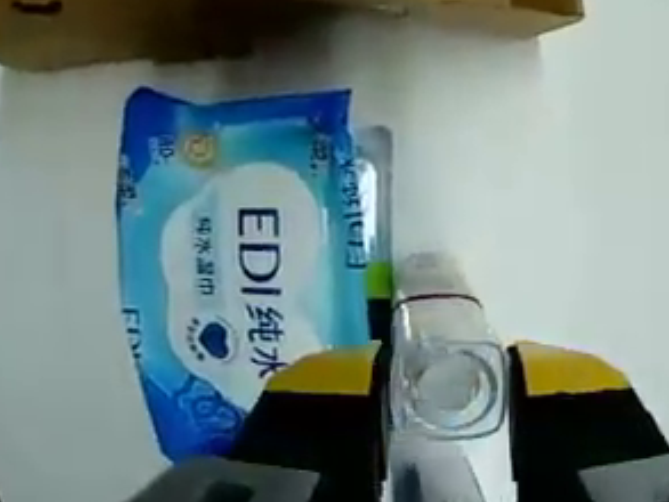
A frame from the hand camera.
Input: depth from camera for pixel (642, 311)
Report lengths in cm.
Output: 21.4 centimetres from the camera.
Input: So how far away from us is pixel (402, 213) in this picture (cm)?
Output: About 22.5 centimetres from the camera.
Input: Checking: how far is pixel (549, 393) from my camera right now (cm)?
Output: About 8.6 centimetres.
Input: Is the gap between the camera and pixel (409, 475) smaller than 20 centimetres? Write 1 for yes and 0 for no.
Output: 0
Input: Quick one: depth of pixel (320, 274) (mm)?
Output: It's roughly 198 millimetres from the lens.
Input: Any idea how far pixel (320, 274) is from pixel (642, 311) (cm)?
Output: They're about 16.6 centimetres apart.
